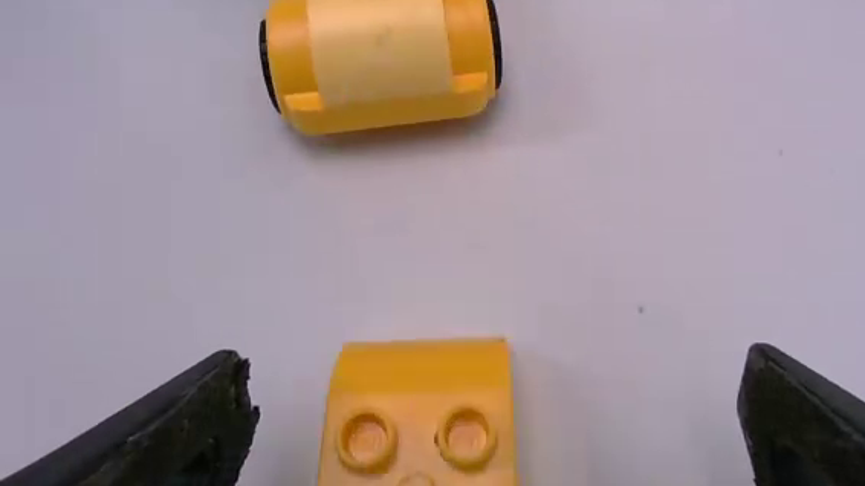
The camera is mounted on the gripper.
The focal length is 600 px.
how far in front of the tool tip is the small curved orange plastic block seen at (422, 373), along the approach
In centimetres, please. 0.5 cm
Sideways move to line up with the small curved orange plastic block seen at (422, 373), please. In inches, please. 0.5 in to the left
